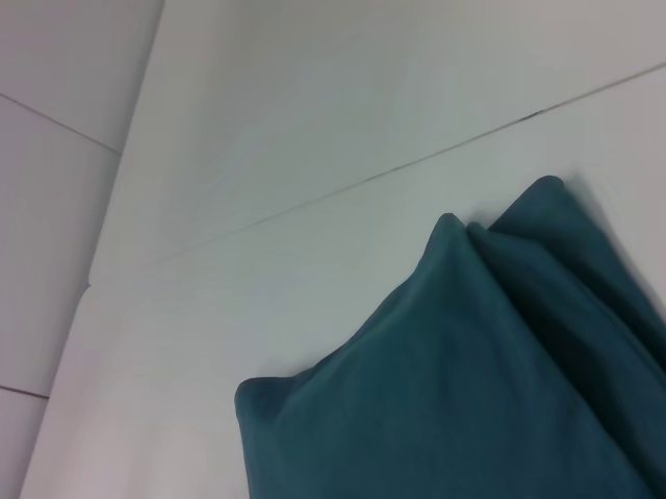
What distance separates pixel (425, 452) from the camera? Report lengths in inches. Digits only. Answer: 14.6
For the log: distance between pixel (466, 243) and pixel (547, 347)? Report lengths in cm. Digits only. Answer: 8.5
